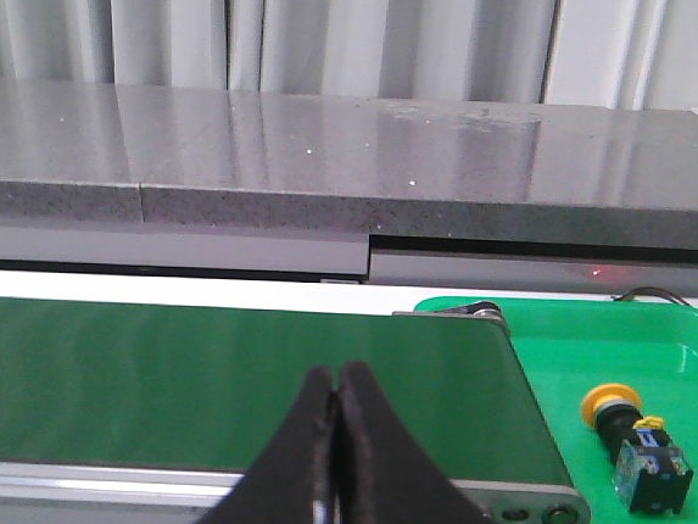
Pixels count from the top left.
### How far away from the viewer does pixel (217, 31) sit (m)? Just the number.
1.105

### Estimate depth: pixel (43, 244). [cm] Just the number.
60.3

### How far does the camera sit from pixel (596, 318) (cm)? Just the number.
51.9

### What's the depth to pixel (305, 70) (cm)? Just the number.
114.9

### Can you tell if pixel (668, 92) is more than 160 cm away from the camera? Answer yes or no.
no

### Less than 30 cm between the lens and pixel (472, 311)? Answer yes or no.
no

